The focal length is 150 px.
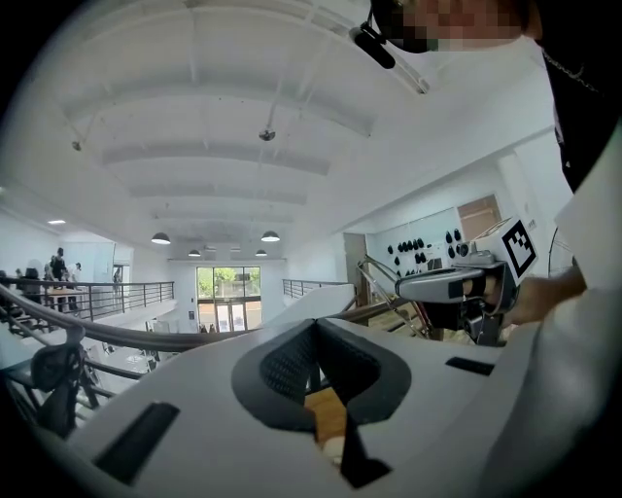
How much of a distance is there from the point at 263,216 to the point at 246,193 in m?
1.457

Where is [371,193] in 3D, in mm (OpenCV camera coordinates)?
(1037, -967, 2379)

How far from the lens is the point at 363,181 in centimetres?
250.1

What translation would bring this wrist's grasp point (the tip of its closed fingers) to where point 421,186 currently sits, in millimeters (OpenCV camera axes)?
(1427, -872, 1483)

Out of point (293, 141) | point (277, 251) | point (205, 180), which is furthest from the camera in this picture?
point (277, 251)

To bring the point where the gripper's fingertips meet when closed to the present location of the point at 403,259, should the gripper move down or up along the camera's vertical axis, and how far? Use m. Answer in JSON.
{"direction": "down", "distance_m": 0.244}

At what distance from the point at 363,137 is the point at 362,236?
108.59 inches

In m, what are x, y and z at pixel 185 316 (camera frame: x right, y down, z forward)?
(-6.124, 3.297, 5.363)

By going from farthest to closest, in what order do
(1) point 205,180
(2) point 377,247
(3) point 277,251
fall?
(3) point 277,251, (2) point 377,247, (1) point 205,180

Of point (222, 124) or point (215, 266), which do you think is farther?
point (215, 266)

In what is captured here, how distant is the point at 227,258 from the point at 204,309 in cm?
288.8

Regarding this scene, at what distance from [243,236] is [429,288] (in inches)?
268.95

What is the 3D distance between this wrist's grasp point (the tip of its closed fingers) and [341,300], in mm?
2587

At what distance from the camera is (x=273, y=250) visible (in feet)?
21.796

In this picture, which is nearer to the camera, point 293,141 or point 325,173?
point 293,141

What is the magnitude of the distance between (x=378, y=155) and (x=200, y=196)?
452.1 cm

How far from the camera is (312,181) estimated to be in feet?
12.603

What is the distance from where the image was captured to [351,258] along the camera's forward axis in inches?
156.28

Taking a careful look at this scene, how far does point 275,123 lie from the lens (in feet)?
6.544

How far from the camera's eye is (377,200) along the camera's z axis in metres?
2.289

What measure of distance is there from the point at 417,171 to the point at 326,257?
9.400 ft

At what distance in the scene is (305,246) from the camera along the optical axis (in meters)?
5.031

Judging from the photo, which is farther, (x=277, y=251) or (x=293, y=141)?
(x=277, y=251)

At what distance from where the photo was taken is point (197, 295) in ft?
18.642

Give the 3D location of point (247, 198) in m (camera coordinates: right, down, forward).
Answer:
(-1.885, -1.429, 3.927)

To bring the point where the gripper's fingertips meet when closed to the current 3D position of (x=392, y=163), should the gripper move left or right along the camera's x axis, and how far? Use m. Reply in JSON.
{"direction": "right", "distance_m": 1.222}

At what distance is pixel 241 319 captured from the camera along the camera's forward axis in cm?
619.1
